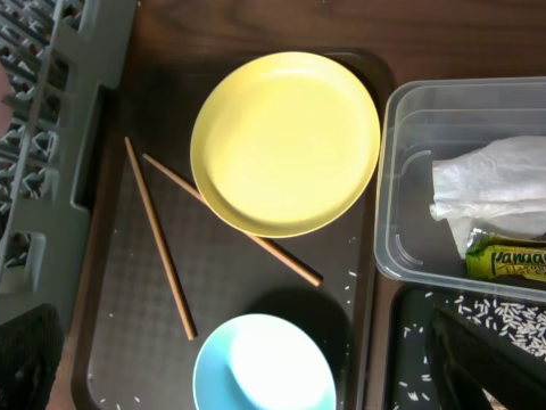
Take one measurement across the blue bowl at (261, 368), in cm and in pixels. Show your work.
True span ≈ 11.2 cm
Opposite edges: (196, 362), (327, 362)
Span in pixels = 327 − 196 = 131 px
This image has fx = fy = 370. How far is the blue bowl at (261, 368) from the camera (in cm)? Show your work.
Depth = focal length × true span ÷ span in pixels = 370 × 11.2 ÷ 131 = 31.6 cm
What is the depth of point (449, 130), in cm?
31.1
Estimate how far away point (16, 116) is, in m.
0.358
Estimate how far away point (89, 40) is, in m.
0.411
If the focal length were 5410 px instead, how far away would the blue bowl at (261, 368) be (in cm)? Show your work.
Depth = focal length × true span ÷ span in pixels = 5410 × 11.2 ÷ 131 = 462.5 cm
